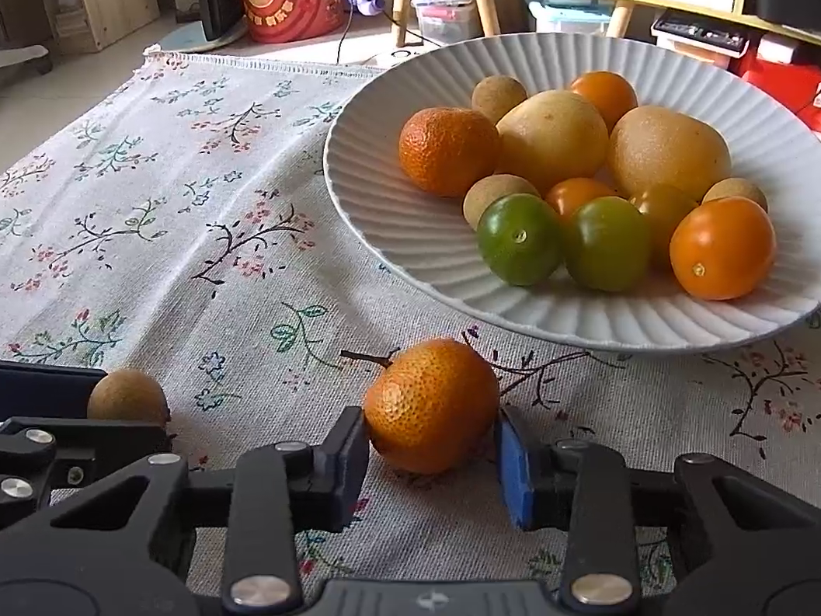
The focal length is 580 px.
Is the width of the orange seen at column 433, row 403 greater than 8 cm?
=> No.
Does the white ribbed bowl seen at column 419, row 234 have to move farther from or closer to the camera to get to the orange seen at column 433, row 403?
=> Closer.
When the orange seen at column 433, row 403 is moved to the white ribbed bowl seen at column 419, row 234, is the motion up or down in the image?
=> Up.
